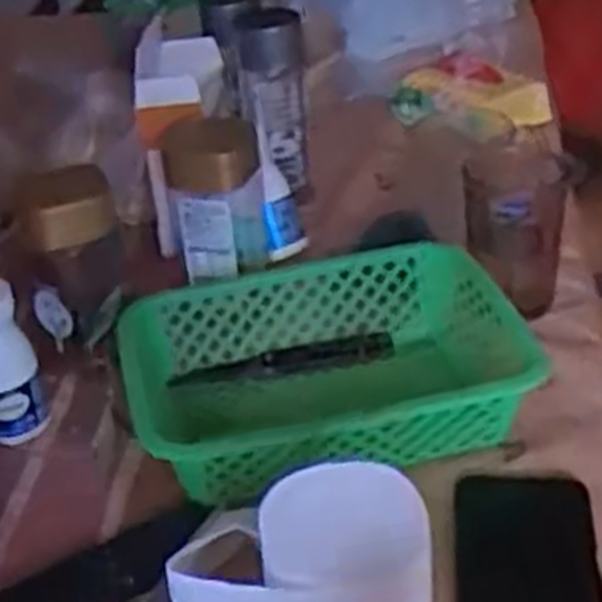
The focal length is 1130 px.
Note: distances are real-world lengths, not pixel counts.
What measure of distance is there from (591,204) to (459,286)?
0.988 m

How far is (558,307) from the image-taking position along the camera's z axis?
845 mm

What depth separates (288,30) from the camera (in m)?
0.835

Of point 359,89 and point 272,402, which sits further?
point 359,89

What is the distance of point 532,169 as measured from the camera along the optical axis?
31.34 inches

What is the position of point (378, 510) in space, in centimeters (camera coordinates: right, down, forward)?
(3.3, 9.0, 49.0)

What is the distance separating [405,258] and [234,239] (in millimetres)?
127

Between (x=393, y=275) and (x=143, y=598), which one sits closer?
(x=143, y=598)

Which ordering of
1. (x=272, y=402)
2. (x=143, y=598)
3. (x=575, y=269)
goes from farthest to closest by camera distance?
(x=575, y=269) > (x=272, y=402) > (x=143, y=598)

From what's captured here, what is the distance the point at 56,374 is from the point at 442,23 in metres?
0.643

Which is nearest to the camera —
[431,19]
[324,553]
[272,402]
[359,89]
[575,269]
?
[324,553]

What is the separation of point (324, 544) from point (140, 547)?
18.3cm

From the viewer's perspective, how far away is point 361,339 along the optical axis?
79.8cm

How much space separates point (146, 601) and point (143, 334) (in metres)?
0.218

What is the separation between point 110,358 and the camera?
2.633 feet

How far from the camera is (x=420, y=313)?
31.26 inches

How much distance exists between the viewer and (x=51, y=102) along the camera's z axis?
1.071 metres

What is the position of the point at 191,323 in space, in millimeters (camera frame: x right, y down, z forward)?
(-76, 15, 781)

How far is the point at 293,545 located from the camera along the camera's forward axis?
48.1cm

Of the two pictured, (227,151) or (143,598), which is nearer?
(143,598)

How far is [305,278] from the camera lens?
793 millimetres

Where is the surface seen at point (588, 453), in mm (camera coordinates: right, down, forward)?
(176, 94, 710)

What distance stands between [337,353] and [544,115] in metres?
0.396
